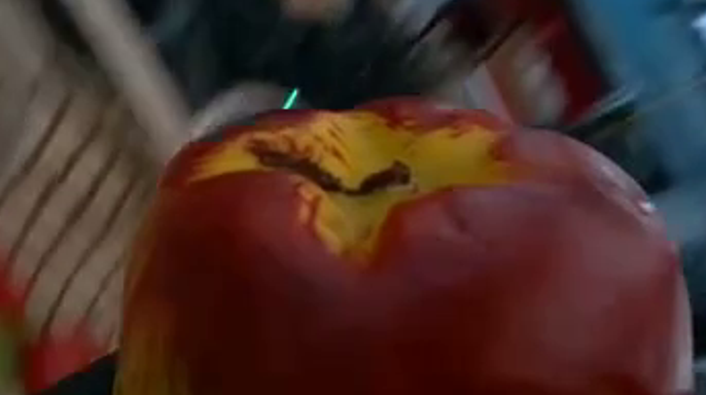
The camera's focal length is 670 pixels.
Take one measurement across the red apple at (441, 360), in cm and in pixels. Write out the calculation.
Physical size: about 6.4 cm
Endpoints: (120, 360), (690, 360)
Size in pixels = 690 - 120 = 570 px
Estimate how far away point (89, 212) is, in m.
0.484
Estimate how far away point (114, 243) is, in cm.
49.2
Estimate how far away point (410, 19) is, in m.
2.623
